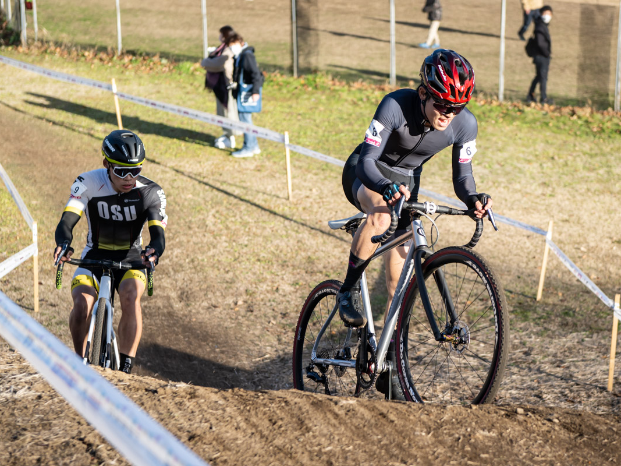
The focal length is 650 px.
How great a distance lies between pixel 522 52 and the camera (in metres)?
24.0

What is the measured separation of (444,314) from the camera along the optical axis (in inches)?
176

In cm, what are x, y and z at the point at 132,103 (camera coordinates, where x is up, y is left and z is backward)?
(351, 483, -1769)

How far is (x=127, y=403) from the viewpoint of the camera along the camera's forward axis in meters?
2.21

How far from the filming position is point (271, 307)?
8667 millimetres

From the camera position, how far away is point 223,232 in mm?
10747

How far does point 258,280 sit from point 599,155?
9.95m

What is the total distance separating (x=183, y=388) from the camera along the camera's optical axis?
4.49 m

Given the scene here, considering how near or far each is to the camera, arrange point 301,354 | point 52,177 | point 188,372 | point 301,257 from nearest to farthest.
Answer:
1. point 301,354
2. point 188,372
3. point 301,257
4. point 52,177

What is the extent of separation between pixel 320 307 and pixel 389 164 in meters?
1.45

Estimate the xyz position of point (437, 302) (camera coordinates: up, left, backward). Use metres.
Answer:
(-0.86, -1.57, -7.96)

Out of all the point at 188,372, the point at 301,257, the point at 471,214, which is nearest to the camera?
the point at 471,214

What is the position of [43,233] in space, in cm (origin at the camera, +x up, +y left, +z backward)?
(-1, 413, -1009)

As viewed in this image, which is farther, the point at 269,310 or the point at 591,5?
the point at 591,5

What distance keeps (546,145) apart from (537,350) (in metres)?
9.73

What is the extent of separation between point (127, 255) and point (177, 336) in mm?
2047

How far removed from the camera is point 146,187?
19.9 ft

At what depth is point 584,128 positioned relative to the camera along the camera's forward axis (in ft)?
55.4

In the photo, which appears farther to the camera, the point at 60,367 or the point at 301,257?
the point at 301,257

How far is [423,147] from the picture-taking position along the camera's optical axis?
501 cm

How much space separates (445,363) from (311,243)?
160 inches

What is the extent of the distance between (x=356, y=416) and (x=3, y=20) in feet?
78.3
